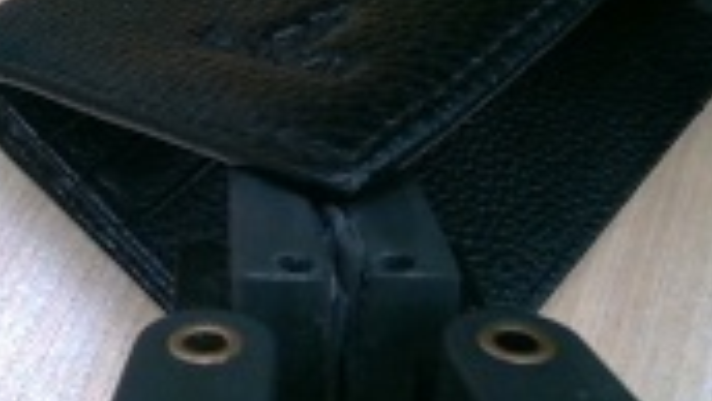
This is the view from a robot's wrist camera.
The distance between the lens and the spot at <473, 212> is 14.7 cm.
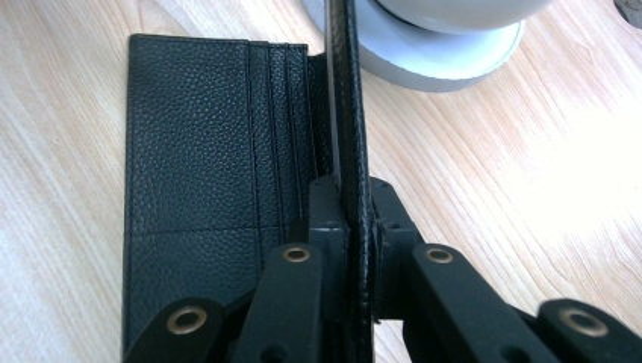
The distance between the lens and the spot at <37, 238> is 13.1 cm.
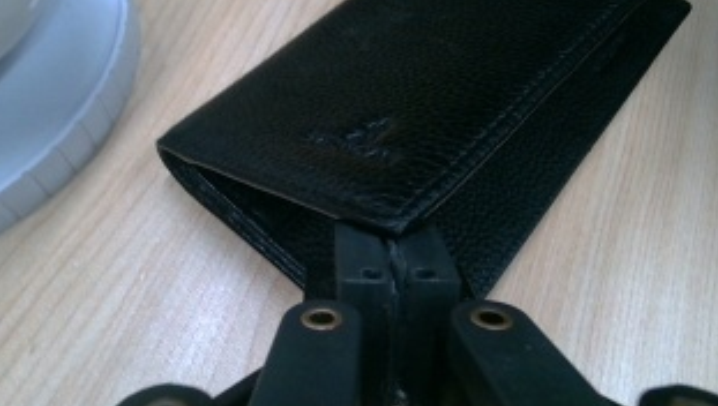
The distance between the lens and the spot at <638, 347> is 15.0 cm.
